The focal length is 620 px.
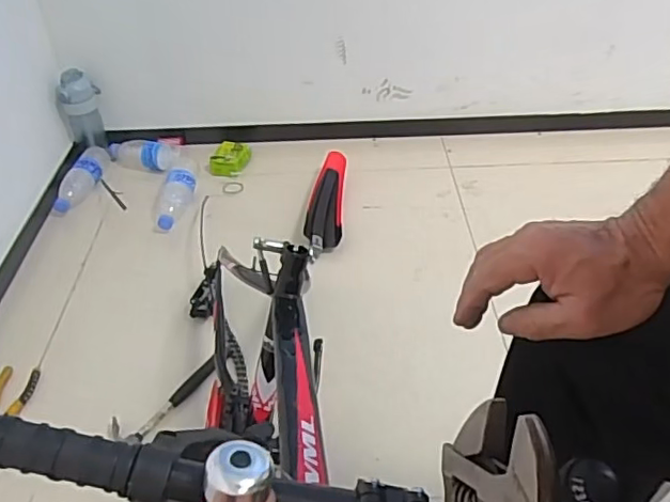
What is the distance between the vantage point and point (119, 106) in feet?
4.60

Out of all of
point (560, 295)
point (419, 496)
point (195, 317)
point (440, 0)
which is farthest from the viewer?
point (440, 0)

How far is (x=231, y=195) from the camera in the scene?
4.447 feet

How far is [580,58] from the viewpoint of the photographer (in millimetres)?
1436

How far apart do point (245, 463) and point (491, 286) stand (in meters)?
0.21

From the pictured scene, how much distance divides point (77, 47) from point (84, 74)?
6.4cm

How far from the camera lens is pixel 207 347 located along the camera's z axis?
1.07m

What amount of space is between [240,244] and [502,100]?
2.431 feet

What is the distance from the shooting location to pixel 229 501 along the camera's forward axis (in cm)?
30.3

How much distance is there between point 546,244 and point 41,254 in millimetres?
1093

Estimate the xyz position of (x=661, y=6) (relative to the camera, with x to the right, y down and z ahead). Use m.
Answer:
(0.734, -0.549, 1.353)

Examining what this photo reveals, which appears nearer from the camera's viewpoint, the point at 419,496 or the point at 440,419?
the point at 419,496

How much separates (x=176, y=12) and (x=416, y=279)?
0.75m

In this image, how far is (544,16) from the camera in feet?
4.43

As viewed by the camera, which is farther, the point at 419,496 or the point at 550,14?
the point at 550,14

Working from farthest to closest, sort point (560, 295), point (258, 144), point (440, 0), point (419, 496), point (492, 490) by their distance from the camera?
1. point (258, 144)
2. point (440, 0)
3. point (560, 295)
4. point (419, 496)
5. point (492, 490)

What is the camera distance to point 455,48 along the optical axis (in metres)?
1.40

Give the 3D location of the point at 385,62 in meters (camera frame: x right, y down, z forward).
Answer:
(0.117, -0.442, 1.413)

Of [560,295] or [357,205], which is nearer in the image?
[560,295]

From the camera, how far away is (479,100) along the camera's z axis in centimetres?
150.5

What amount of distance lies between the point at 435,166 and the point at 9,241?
3.035 feet

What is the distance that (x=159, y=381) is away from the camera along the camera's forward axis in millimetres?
1021

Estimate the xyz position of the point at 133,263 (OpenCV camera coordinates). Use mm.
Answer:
(-393, 22, 1201)
